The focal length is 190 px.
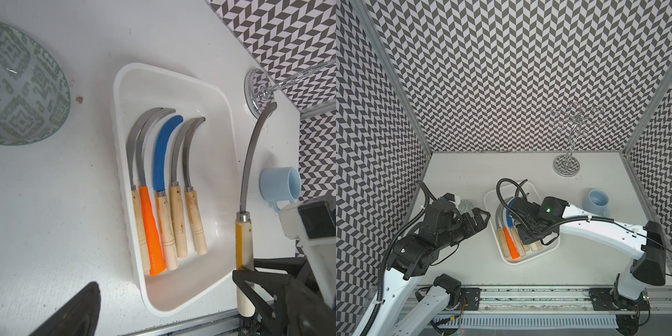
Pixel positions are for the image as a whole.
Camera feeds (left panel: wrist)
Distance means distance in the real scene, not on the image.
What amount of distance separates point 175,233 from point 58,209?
0.652ft

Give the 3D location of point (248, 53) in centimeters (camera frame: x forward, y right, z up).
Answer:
(60.8, 26.6, 34.6)

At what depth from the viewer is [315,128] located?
29.82 inches

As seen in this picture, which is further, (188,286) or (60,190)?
(188,286)

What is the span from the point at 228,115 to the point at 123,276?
356mm

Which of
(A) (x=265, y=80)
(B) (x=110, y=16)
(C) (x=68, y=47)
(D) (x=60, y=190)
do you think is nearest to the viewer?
(D) (x=60, y=190)

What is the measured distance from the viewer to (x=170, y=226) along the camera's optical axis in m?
0.347

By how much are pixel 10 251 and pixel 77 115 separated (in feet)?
0.622

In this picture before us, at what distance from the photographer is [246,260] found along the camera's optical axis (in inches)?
9.29

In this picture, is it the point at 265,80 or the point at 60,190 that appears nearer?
the point at 60,190

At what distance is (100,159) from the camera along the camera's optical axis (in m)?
0.315

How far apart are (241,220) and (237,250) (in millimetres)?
39

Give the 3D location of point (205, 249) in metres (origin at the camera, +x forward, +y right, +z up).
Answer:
(0.388, 0.081, -0.164)

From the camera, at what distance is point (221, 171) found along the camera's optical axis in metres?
0.427

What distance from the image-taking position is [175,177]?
377mm

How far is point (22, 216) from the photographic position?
0.827 feet

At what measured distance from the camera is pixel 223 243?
428 mm
